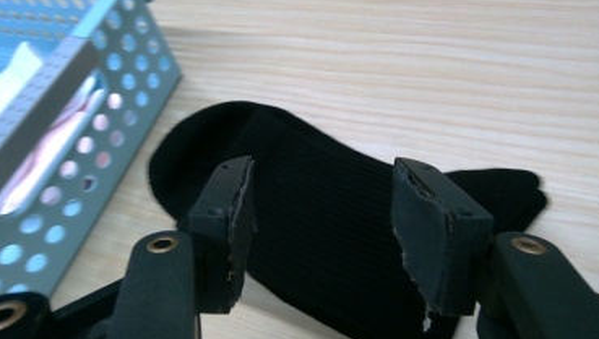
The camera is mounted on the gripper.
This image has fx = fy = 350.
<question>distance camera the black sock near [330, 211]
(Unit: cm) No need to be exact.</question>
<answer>18 centimetres</answer>
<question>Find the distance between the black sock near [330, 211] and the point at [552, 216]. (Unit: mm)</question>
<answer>106 millimetres</answer>
